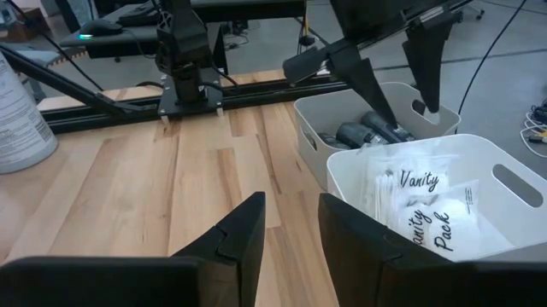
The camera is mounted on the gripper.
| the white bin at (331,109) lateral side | right |
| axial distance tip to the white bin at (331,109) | 33.3 cm |
